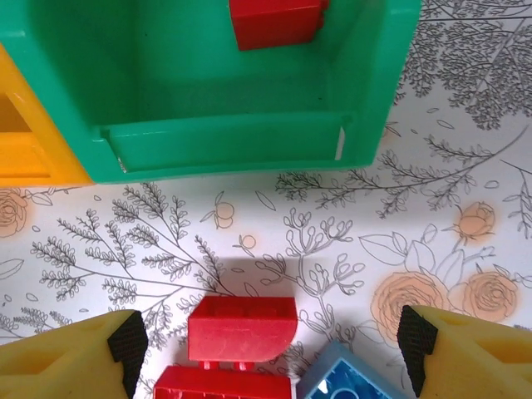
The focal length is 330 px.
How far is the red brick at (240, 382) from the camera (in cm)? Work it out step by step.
Real size ≈ 6.4 cm
Opposite edges: (156, 382), (290, 382)
Size in the image = 290 − 156 = 134 px
Depth = focal length × real size ÷ size in the image = 330 × 6.4 ÷ 134 = 15.8 cm
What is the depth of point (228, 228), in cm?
16.9
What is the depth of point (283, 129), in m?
0.13
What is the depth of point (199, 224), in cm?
17.0
